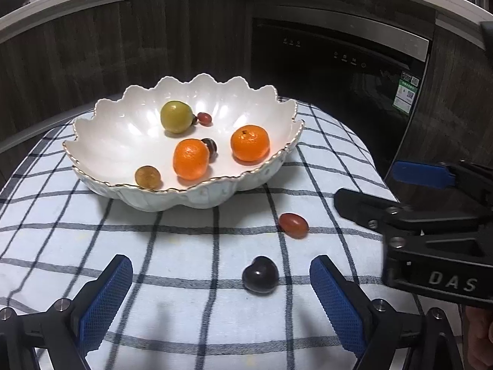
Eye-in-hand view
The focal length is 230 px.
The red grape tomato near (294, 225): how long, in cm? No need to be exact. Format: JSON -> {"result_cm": 3}
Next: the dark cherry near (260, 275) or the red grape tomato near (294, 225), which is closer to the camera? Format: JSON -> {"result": "dark cherry"}
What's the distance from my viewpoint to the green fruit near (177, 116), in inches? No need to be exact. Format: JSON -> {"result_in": 12}
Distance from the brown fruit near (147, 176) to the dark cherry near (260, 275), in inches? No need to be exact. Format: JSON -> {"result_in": 6}
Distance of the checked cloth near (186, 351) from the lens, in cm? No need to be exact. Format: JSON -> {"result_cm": 13}
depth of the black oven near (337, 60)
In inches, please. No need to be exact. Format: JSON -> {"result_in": 18}
